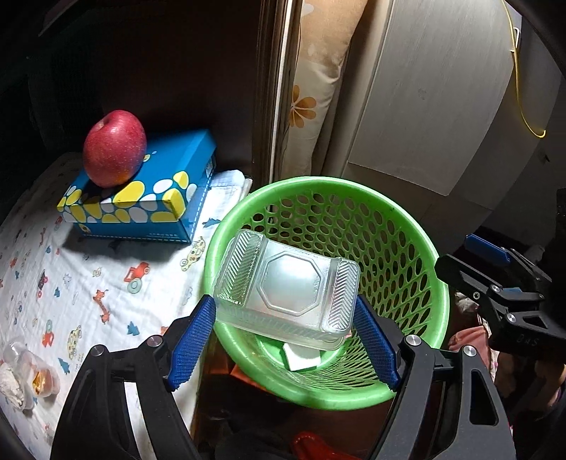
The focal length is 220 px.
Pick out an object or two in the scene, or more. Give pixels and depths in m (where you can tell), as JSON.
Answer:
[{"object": "flowered cushion", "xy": [311, 106], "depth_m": 0.499}, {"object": "blue tissue box", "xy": [152, 198], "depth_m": 0.185}, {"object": "green mesh waste basket", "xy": [400, 226]}, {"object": "patterned cloth", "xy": [88, 283]}, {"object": "pale cabinet", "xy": [435, 106], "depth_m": 0.346}, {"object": "clear plastic food container", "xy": [287, 287]}]

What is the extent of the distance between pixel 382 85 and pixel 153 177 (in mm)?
479

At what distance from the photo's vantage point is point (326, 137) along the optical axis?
0.72 metres

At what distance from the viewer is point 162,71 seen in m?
0.20

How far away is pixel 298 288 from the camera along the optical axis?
0.11m

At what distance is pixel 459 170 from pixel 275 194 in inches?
22.60

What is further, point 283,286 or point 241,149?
point 241,149

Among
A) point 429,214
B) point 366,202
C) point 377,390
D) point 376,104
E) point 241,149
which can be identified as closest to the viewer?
point 377,390

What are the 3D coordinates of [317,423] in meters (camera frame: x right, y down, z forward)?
(0.122, 0.632, 0.552)

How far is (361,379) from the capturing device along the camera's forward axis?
0.18 metres

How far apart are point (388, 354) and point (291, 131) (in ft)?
2.06

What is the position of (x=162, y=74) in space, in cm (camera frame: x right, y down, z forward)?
(-16.8, -23.4, 20.3)

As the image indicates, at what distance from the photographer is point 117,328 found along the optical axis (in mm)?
183

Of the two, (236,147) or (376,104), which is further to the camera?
(376,104)

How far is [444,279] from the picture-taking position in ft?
0.38

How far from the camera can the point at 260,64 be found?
20.5 cm

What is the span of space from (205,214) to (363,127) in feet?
1.37

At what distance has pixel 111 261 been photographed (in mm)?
232
